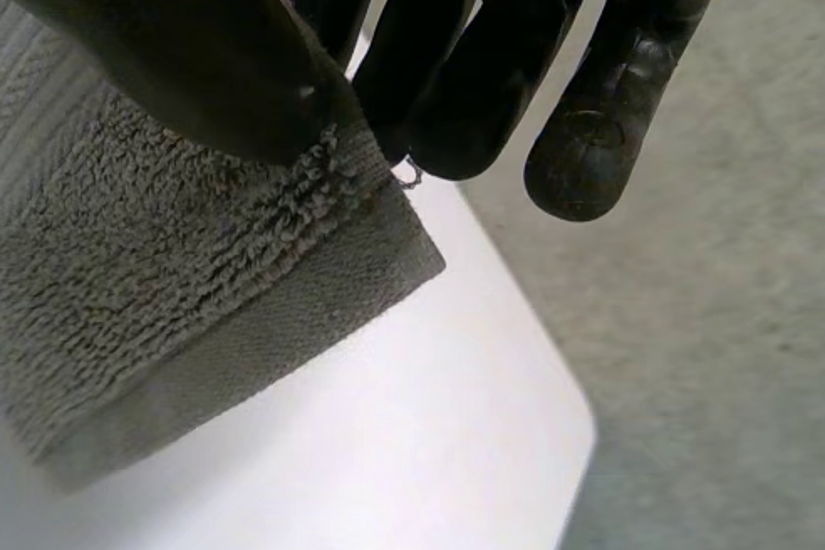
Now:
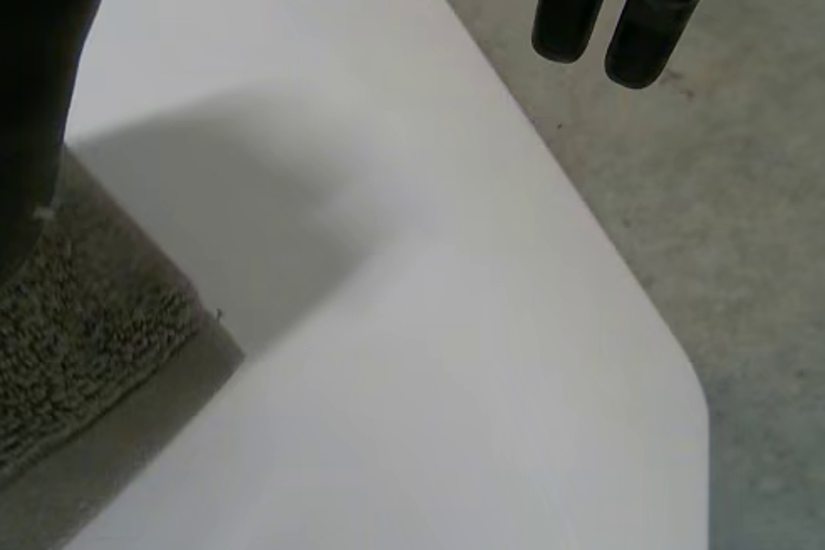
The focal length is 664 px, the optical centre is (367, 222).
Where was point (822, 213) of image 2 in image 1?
[671, 299]
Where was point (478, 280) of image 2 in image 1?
[420, 320]
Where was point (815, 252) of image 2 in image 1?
[668, 325]
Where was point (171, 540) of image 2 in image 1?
[248, 405]
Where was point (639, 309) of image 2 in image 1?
[548, 358]
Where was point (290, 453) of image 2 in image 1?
[301, 383]
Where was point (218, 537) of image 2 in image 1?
[267, 409]
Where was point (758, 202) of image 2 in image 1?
[631, 288]
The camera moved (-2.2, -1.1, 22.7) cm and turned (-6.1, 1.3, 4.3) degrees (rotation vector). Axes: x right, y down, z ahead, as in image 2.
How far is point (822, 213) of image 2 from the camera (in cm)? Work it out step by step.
Same point in image 1: (671, 299)
Lens distortion: small
Without the rotation = (671, 299) rotated by (6.1, -1.3, -4.3) degrees = (654, 206)
Parallax in x = 654 − 822 = -168 px
Pixels from centre = 654 − 367 = 287 px
Depth = (focal length × move right − pixels from centre × move ahead) ÷ parallax = (664 × (-2.2) − 287 × 22.7) ÷ (-168) = (-1460.8 − 6514.9) ÷ (-168) = -7975.7 ÷ (-168) = 47.5 cm
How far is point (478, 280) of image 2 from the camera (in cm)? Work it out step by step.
Same point in image 1: (420, 320)
Lens distortion: small
Without the rotation = (420, 320) rotated by (6.1, -1.3, -4.3) degrees = (409, 245)
Parallax in x = 409 − 478 = -69 px
Pixels from centre = 409 − 367 = 42 px
Depth = (focal length × move right − pixels from centre × move ahead) ÷ parallax = (664 × (-2.2) − 42 × 22.7) ÷ (-69) = (-1460.8 − 953.4) ÷ (-69) = -2414.2 ÷ (-69) = 35.0 cm
